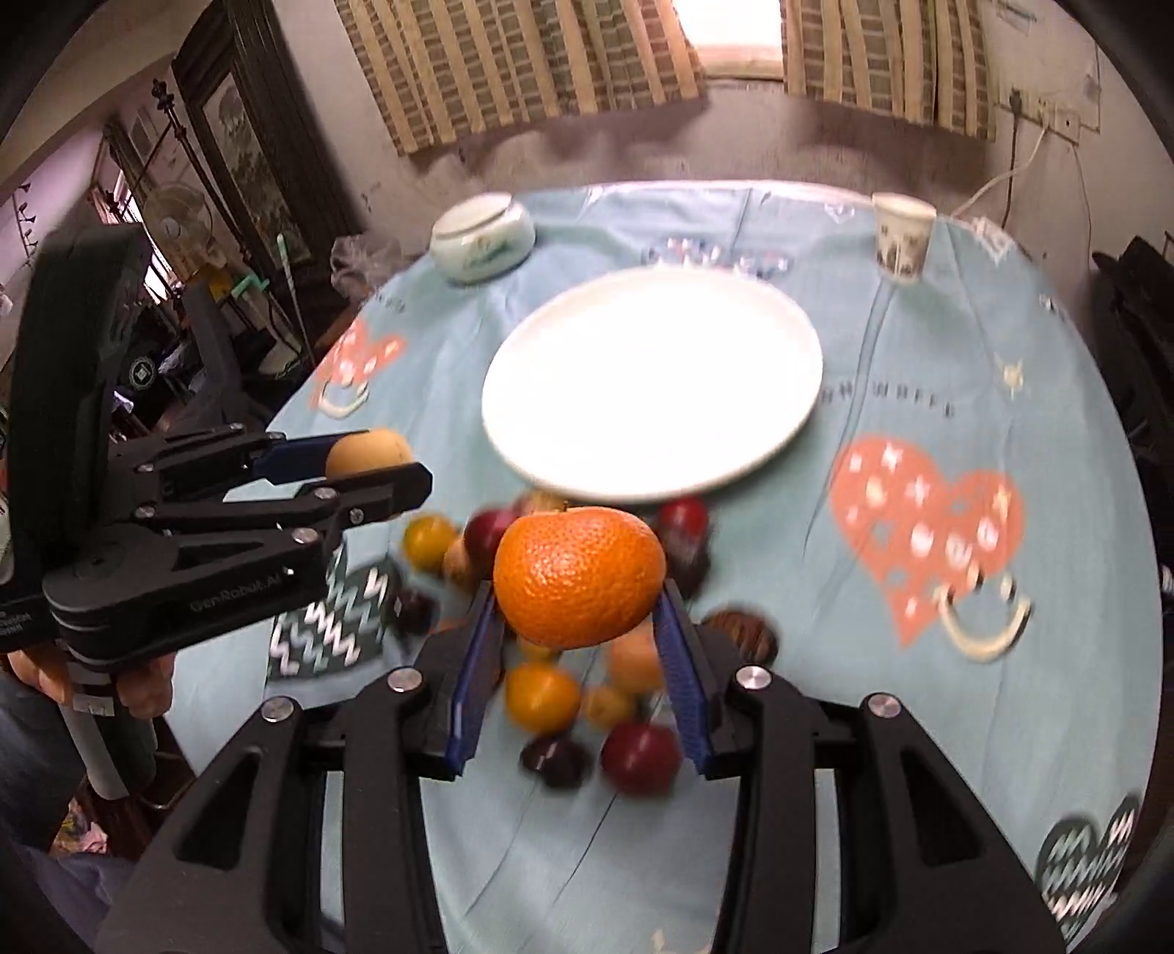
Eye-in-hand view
To grasp the orange-brown speckled fruit at 577,577, what opening width is needed? In cm, please. A rough figure will do.
4 centimetres
what is distance between the orange-brown speckled fruit at 577,577 and the teal patterned cloth at 963,392
In cm, please. A rough figure will do.
35 centimetres
Next: the teal patterned cloth or the orange-brown speckled fruit at 577,577, which is closer to the camera?
the orange-brown speckled fruit
